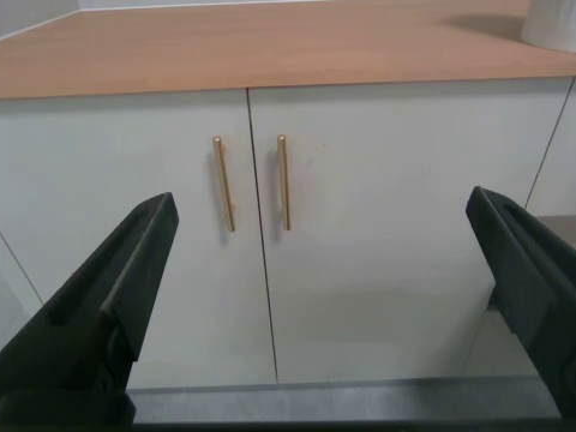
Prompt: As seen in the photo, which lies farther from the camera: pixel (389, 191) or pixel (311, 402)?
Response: pixel (311, 402)

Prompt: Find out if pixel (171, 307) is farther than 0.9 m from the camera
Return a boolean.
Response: false

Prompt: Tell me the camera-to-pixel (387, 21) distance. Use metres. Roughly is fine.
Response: 0.71 m

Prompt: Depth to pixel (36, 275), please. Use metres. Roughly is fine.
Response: 0.66 m

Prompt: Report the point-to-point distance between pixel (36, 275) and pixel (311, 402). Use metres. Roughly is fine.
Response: 0.65 m

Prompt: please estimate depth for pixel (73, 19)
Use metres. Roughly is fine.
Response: 0.80 m

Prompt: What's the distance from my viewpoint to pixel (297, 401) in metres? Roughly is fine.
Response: 0.93 m

